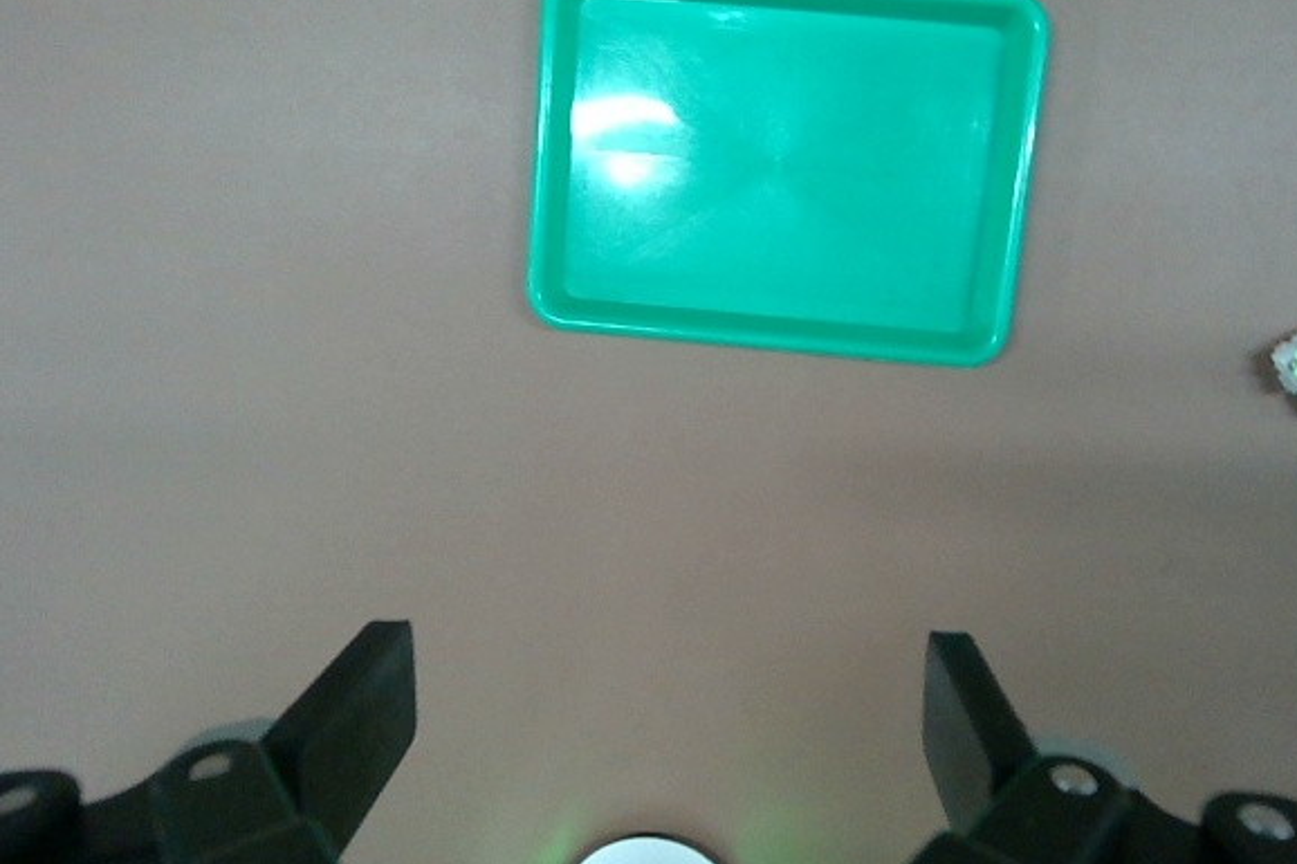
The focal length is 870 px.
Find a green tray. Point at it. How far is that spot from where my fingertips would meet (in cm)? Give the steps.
Where the fingertips would meet: pixel (670, 681), depth ≈ 16.4 cm
Green tray: pixel (786, 158), depth ≈ 61.2 cm
Ahead = object depth - fingertip depth = 61.2 - 16.4 = 44.8 cm
Right of the fingertips ≈ 5.3 cm
Down from the fingertips ≈ -19.9 cm
Straight-line distance = sqrt(ahead^2 + right^2 + down^2) = sqrt(44.8^2 + 5.3^2 + (-19.9)^2) = 49.3 cm
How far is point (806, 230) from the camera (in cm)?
61.9
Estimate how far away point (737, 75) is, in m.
0.604
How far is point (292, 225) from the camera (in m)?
0.632
